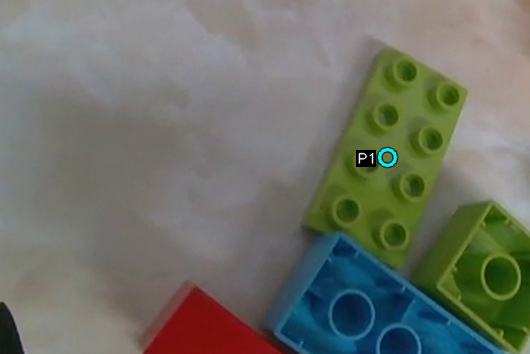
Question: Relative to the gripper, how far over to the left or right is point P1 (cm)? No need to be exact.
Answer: 2 to the right

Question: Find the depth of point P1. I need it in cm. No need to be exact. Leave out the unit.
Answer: 19

